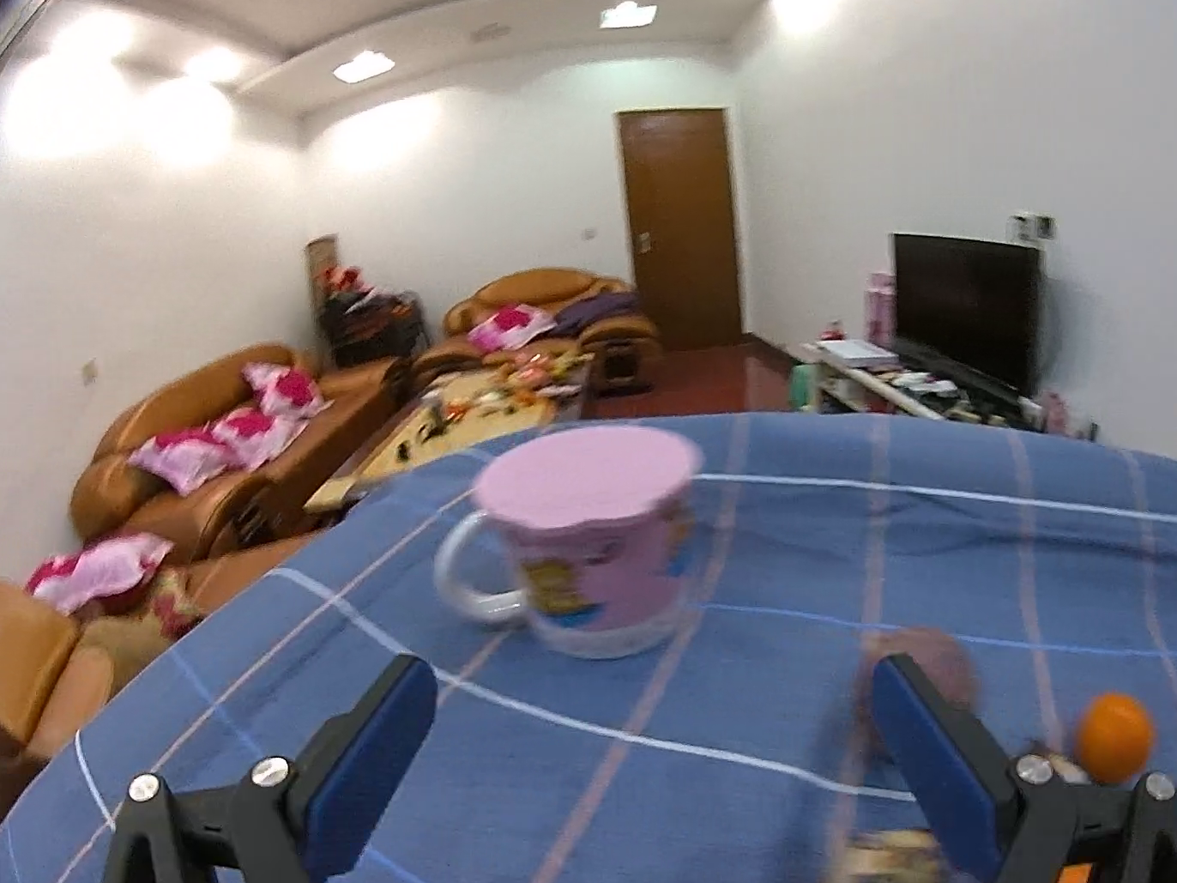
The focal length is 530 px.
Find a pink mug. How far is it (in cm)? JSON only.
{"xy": [587, 509], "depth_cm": 20.3}
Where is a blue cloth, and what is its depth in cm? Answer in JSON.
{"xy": [596, 838], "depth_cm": 15.3}
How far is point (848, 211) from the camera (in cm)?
225.6
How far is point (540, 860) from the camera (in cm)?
14.6
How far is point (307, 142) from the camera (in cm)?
288.2
